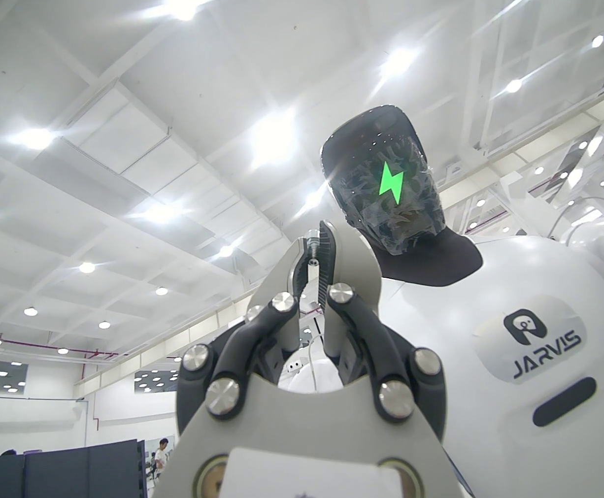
Q: Give me the depth of the point at (321, 197). Report lengths in m.
A: 3.52 m
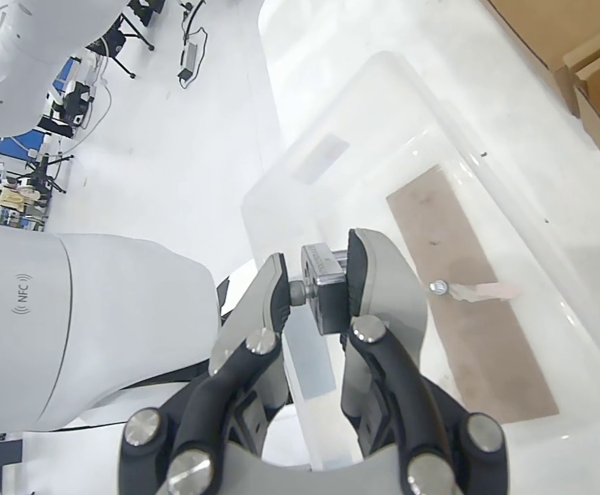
Q: Give me the depth of the point at (359, 391). Report lengths in m.
A: 0.09 m
